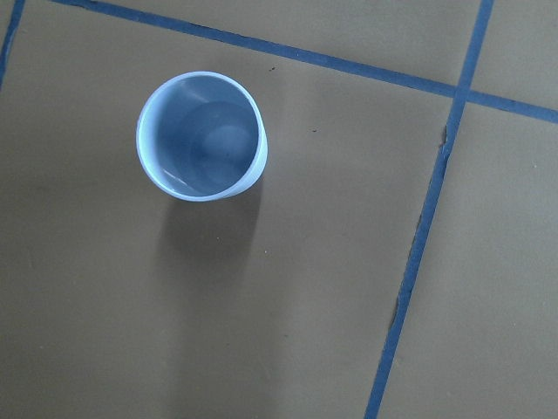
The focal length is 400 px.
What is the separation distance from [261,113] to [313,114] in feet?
0.14

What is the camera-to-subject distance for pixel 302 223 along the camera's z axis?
1.128ft

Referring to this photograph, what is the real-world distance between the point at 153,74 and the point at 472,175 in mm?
286

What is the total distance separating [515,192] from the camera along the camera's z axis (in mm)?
331

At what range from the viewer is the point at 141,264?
353mm

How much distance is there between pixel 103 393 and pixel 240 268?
6.49 inches

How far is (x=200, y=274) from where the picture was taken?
35.0 cm

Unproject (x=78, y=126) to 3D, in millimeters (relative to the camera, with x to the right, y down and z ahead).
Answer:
(-180, -73, 358)

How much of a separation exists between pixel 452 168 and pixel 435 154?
0.02 metres

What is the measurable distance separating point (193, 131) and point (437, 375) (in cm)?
28.4

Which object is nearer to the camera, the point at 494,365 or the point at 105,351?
the point at 494,365

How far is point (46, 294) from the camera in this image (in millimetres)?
359

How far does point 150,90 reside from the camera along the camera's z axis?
354 millimetres

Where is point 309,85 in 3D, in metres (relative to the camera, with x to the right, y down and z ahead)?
(0.025, -0.105, 0.344)

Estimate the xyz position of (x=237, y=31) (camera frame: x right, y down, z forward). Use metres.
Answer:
(-0.037, -0.152, 0.349)

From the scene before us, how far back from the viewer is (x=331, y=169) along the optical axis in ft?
1.12

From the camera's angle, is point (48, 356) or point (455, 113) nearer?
point (455, 113)

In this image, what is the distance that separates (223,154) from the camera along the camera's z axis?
1.116 ft

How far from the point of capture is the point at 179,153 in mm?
313

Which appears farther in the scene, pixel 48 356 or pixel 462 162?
pixel 48 356

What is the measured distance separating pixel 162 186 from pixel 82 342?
201 millimetres
